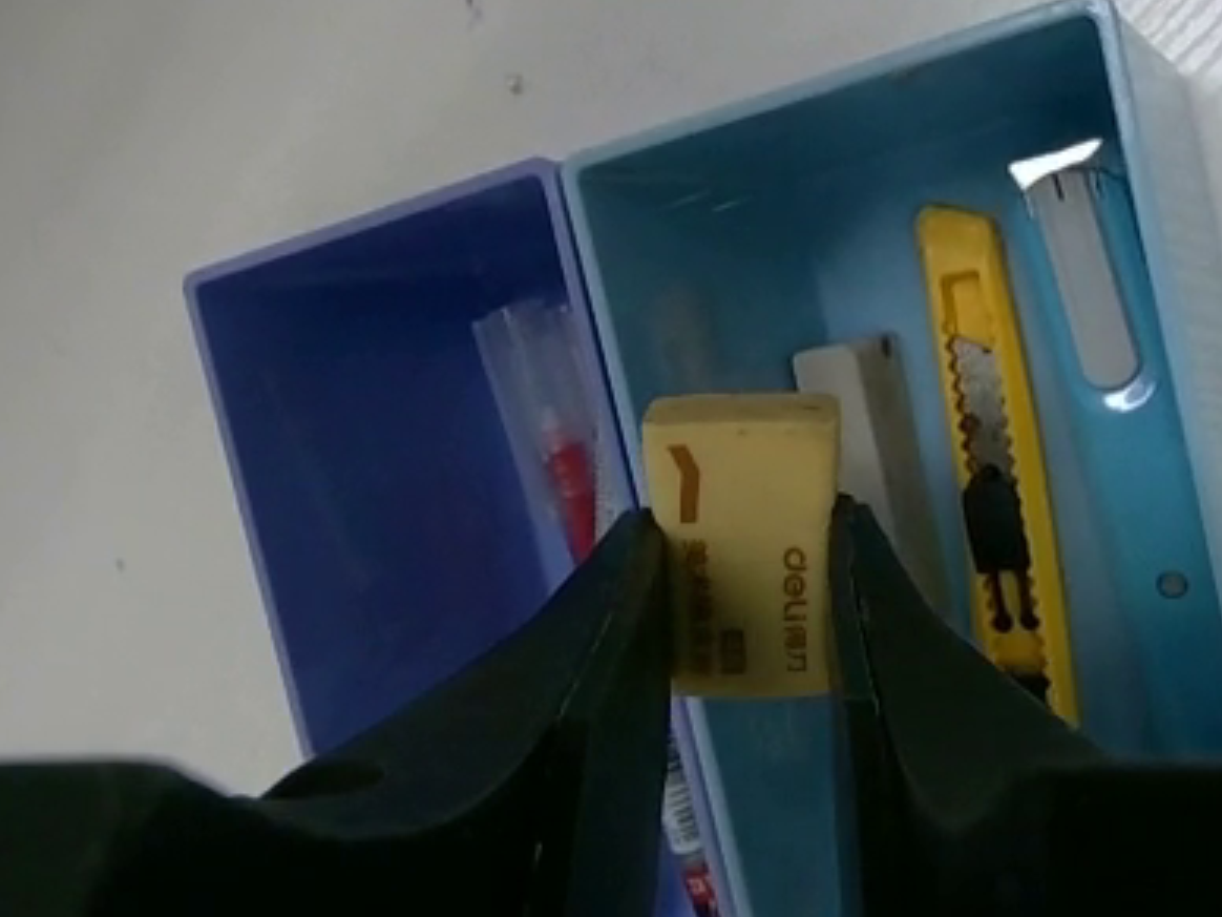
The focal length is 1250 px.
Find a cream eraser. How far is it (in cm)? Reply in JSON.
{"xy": [741, 464], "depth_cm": 13.5}
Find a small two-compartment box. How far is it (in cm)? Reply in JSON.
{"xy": [735, 237], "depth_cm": 20.3}
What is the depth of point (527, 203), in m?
0.188
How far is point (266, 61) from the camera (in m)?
0.286
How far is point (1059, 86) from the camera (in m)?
0.176
